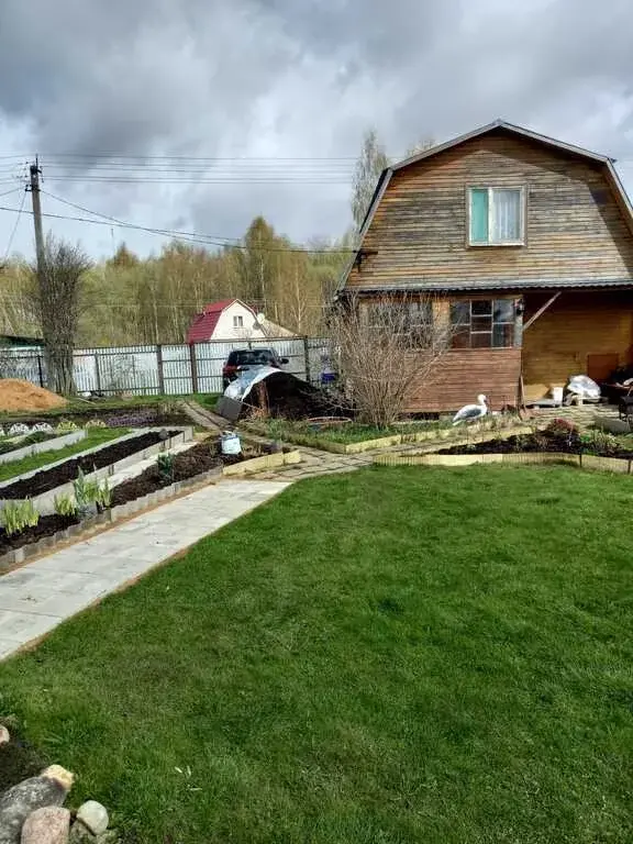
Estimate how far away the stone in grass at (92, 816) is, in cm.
227.1
